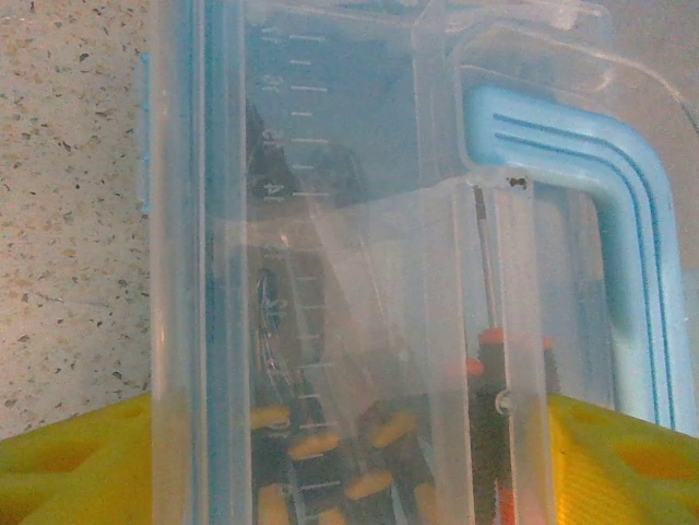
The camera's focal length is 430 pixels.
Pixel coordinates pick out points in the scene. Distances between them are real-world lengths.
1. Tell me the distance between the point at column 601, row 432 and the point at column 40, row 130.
approx 208 millimetres
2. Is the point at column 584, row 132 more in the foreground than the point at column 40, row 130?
yes
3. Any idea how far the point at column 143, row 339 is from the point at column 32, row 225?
Roughly 61 millimetres in a straight line.
